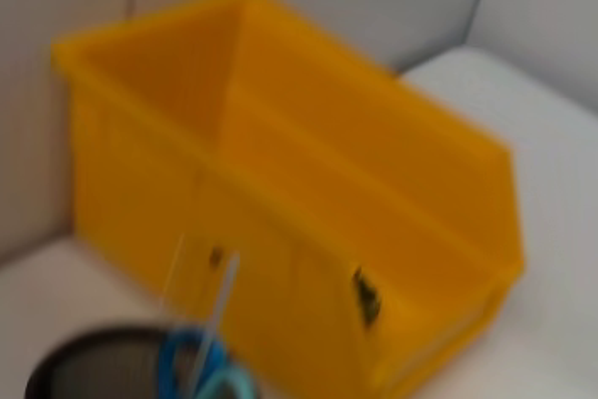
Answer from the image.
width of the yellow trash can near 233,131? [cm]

Just about 16.6 cm.

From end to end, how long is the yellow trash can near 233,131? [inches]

It comes to about 10.2 in.

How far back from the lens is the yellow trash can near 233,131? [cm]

Approximately 62.4 cm.

